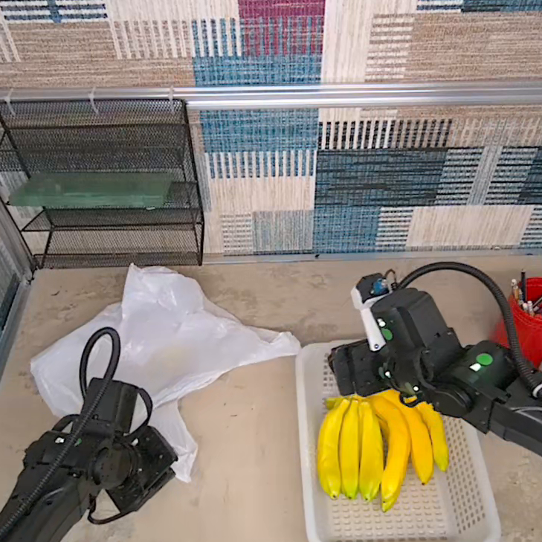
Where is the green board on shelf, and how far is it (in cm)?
(136, 191), 108.9 cm
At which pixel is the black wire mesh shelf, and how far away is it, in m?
(91, 183), 1.077 m
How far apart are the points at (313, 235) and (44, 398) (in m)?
0.638
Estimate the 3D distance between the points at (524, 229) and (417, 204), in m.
0.261
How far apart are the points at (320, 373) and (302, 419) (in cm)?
13.0
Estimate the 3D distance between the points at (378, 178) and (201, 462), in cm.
64.4
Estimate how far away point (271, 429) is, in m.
0.963
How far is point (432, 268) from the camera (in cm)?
67.2
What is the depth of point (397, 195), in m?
1.162
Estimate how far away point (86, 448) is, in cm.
58.7
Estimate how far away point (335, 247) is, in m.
1.265
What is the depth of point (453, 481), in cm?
87.6
